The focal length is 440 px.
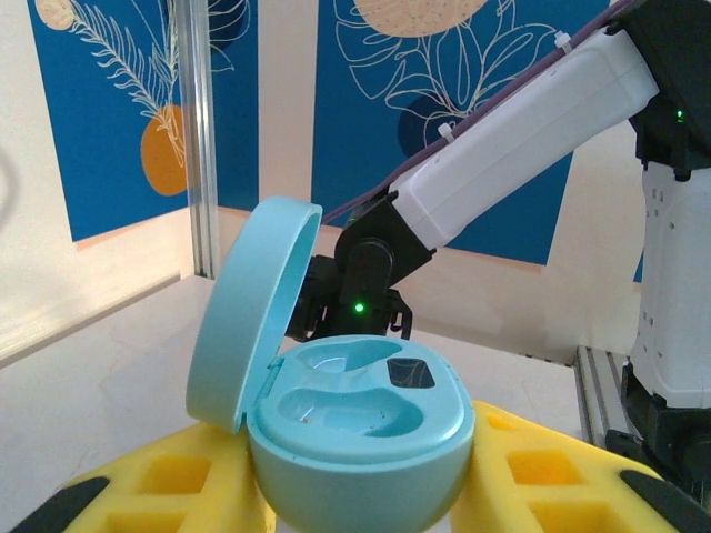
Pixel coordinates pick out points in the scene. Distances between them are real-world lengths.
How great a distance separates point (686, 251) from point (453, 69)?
45.5 centimetres

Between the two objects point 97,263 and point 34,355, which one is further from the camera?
point 97,263

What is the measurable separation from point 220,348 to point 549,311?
73.0cm

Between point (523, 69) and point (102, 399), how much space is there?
0.706 metres

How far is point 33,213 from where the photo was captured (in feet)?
1.919

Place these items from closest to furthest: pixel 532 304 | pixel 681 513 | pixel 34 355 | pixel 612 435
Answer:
pixel 681 513, pixel 612 435, pixel 34 355, pixel 532 304

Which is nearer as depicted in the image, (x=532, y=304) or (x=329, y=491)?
(x=329, y=491)

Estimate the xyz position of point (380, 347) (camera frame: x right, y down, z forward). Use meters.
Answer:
(0.006, 0.019, 0.102)

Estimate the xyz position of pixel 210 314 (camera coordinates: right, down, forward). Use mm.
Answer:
(-24, 8, 72)

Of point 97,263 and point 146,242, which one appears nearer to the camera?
point 97,263

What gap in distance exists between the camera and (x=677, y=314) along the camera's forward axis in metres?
0.325

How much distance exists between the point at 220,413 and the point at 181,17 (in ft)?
2.797

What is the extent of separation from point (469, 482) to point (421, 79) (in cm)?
68.5

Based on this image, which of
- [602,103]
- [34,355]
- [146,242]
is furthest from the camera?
[146,242]

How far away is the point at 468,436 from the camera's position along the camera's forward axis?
7.3 cm

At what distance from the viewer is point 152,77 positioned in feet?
2.375

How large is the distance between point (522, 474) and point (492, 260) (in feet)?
2.219

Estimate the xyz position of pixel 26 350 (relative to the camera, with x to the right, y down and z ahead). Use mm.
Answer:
(-462, 121, 604)

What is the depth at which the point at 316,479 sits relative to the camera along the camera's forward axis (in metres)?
0.066

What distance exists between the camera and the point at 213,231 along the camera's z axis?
90.0 centimetres

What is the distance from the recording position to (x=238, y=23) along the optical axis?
74.8 cm

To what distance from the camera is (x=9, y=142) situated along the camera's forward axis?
54.1cm

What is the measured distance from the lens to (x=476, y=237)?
71.8 cm
